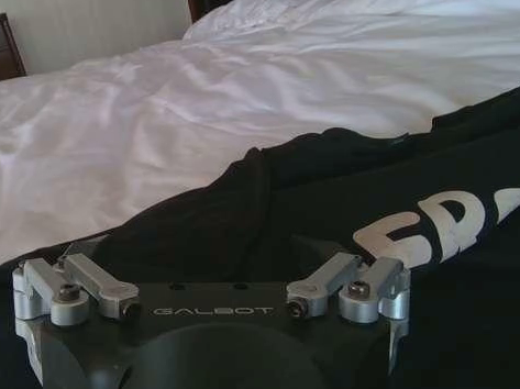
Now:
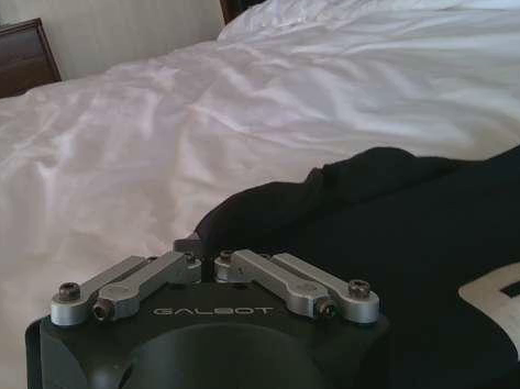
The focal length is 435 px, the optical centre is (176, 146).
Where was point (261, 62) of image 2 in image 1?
[219, 59]
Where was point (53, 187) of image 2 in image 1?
[10, 172]
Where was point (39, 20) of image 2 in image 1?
[4, 15]
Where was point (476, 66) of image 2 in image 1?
[409, 65]
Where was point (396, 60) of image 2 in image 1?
[341, 59]
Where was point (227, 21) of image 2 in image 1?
[193, 21]
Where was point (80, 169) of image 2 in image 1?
[38, 156]
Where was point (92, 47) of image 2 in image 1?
[59, 44]
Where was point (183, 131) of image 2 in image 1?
[139, 121]
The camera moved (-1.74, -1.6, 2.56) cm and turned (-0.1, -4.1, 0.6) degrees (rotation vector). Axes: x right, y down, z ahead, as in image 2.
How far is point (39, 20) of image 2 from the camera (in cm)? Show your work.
Same point in image 1: (4, 15)
Lens distortion: small
Without the rotation = (4, 15) rotated by (0.1, 4.1, -0.6) degrees = (38, 19)
Disparity in x = 38 − 39 = -1 px, too small to triangulate
Estimated depth ≈ 273.9 cm
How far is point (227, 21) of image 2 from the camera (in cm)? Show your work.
Same point in image 1: (193, 21)
Lens distortion: small
Without the rotation = (193, 21) rotated by (0.1, 4.1, -0.6) degrees = (223, 19)
Disparity in x = 223 − 227 = -4 px, too small to triangulate
Estimated depth ≈ 368.0 cm
